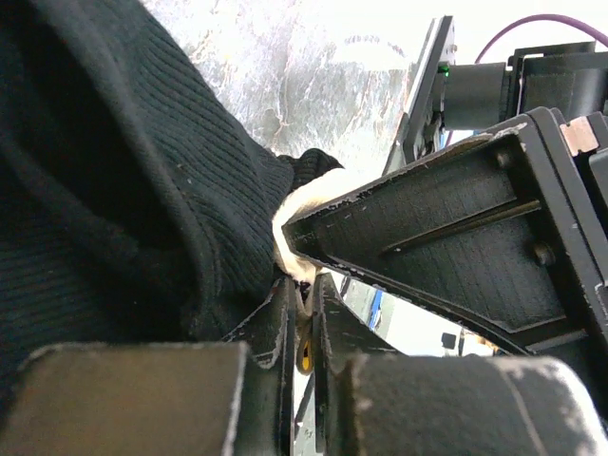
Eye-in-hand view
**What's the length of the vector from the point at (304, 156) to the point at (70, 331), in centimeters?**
Around 10.0cm, point to point.

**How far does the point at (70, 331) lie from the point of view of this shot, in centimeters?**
Approximately 8.5cm.

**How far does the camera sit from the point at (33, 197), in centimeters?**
The depth is 7.6cm.

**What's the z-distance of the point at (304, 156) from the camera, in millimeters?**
The depth is 152mm.

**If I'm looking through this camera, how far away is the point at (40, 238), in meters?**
Looks like 0.078m.

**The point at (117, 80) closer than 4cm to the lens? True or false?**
false

